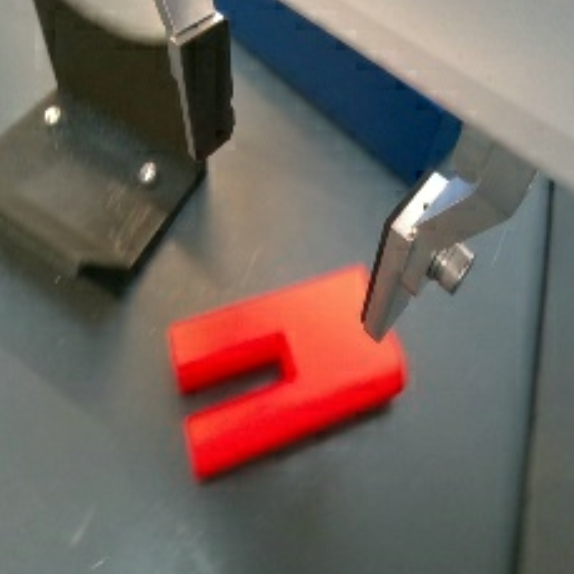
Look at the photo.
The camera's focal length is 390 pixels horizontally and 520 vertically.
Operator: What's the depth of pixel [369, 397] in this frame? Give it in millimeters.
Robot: 178 millimetres
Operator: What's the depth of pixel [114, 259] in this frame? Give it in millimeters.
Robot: 197 millimetres
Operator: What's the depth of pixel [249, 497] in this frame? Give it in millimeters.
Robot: 166 millimetres
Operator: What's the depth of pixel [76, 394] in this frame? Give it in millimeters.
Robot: 176 millimetres
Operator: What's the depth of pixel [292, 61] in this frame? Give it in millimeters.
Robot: 294 millimetres
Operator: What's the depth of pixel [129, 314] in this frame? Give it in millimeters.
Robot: 198 millimetres
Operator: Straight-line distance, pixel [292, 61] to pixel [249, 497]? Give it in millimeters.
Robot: 234 millimetres
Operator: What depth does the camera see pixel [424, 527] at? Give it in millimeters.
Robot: 170 millimetres
